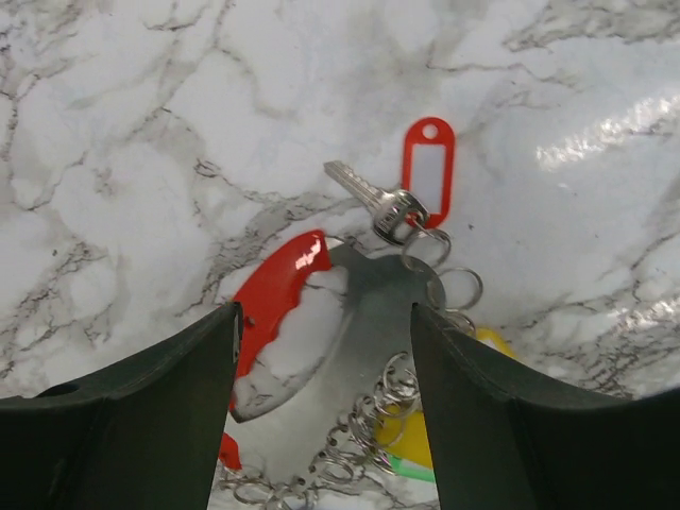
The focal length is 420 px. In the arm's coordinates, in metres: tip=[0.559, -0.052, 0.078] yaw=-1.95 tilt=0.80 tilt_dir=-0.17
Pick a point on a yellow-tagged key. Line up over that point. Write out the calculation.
Yellow-tagged key: at (411, 446)
Going straight down, the gripper lands at: (352, 288)
Gap right in the image ~ 0.029 m
Gap up in the image ~ -0.075 m
Image right, in the arm's axes = (cos(yaw), sin(yaw)) = (cos(-1.95), sin(-1.95)) = (-0.370, -0.929)
Image up, in the arm's axes = (-sin(yaw), cos(yaw)) = (0.929, -0.370)
Move = gap right * image right + gap up * image up = 0.029 * (-0.370, -0.929) + (-0.075) * (0.929, -0.370) = (-0.080, 0.001) m
Target = tip + move = (0.559, -0.052) + (-0.080, 0.001) = (0.479, -0.051) m
Distance to move = sqrt((-0.080)**2 + 0.001**2) = 0.080 m
Already lined up (within 0.02 m)? 0.080 >= 0.02, so no
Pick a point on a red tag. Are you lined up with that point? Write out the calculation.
Red tag: at (430, 138)
Going straight down, the gripper lands at: (352, 288)
Gap right in the image ~ 0.035 m
Gap up in the image ~ 0.069 m
Image right, in the arm's axes = (cos(yaw), sin(yaw)) = (cos(-1.95), sin(-1.95)) = (-0.370, -0.929)
Image up, in the arm's axes = (-sin(yaw), cos(yaw)) = (0.929, -0.370)
Move = gap right * image right + gap up * image up = 0.035 * (-0.370, -0.929) + 0.069 * (0.929, -0.370) = (0.051, -0.058) m
Target = tip + move = (0.559, -0.052) + (0.051, -0.058) = (0.610, -0.110) m
Distance to move = sqrt(0.051**2 + (-0.058)**2) = 0.077 m
Lined up (within 0.02 m)? 0.077 >= 0.02, so no
